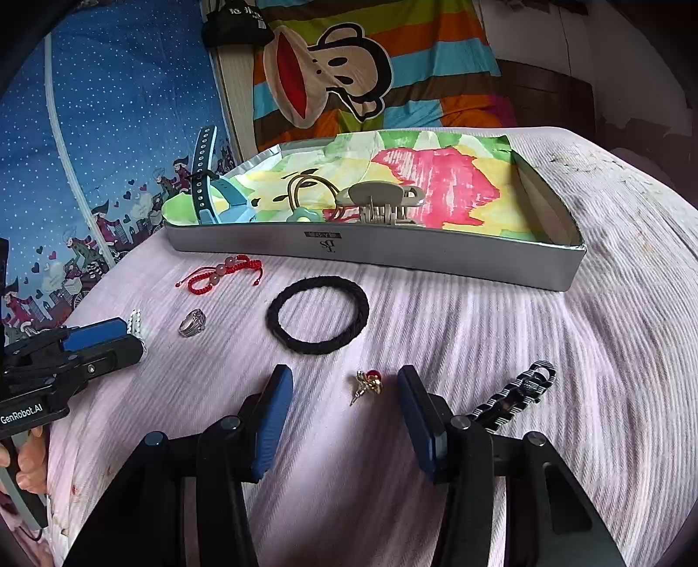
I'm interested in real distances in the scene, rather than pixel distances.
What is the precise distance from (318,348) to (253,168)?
1.014ft

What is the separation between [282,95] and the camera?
3.310 feet

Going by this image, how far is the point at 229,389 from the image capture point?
4.53 inches

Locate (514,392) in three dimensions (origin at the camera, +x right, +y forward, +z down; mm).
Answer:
(68, 88, 36)

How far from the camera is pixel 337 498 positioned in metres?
0.078

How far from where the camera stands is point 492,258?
0.129 m

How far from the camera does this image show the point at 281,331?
0.444ft

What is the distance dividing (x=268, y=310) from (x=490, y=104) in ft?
4.547

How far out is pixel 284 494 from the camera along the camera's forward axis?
7.9cm

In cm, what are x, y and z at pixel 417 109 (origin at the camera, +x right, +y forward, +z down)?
(32.7, 94.2, -87.3)

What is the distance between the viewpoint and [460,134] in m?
0.274

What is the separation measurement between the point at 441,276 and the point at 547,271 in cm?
6.6

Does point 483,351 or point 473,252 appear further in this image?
point 473,252

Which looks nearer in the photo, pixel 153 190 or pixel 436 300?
pixel 436 300

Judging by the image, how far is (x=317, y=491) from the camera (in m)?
0.080

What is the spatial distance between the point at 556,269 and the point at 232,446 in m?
0.172

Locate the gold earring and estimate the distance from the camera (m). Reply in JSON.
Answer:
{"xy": [367, 384], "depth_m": 0.110}

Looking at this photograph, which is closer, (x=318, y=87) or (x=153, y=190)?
(x=153, y=190)
